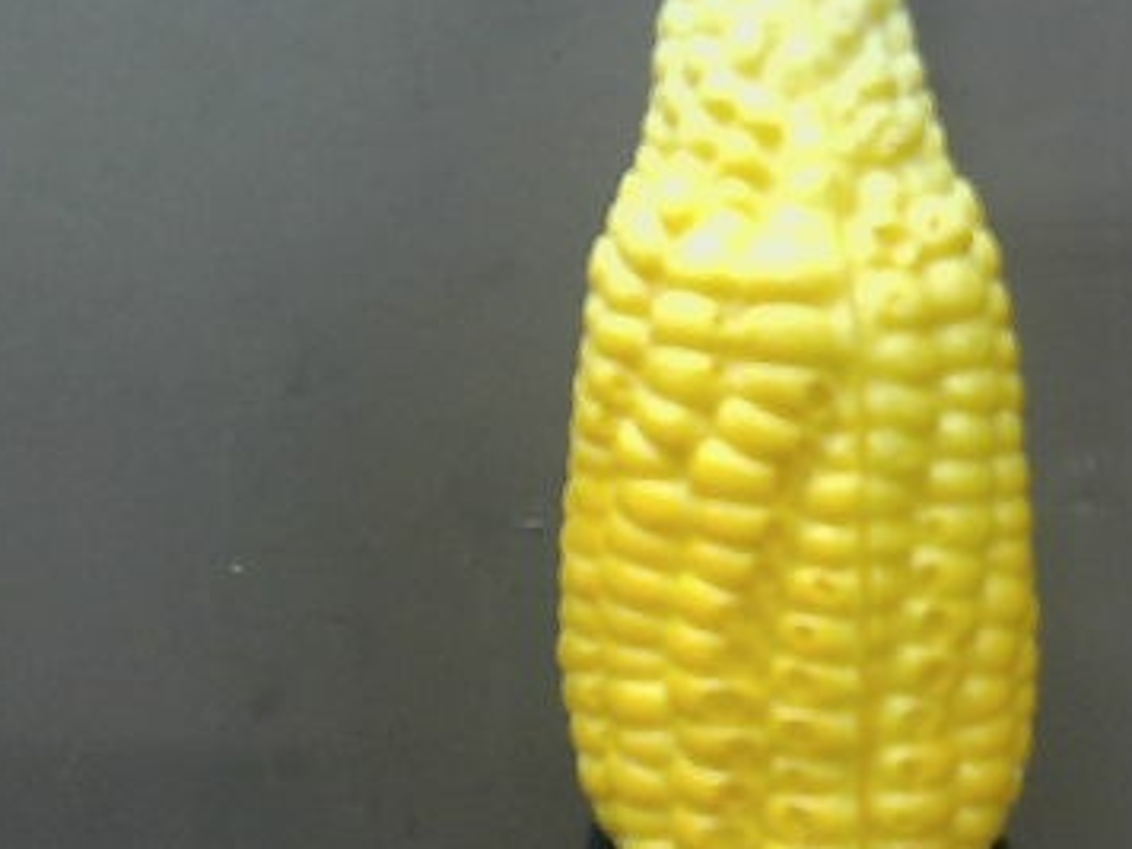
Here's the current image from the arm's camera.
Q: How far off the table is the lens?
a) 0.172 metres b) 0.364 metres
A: a) 0.172 metres
